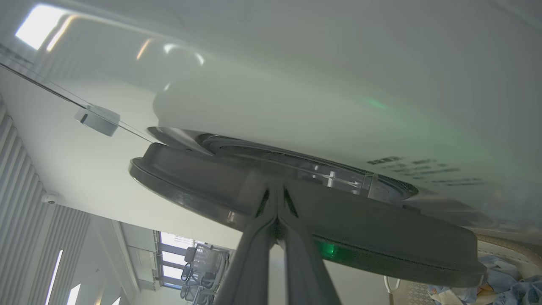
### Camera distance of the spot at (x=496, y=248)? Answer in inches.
14.0

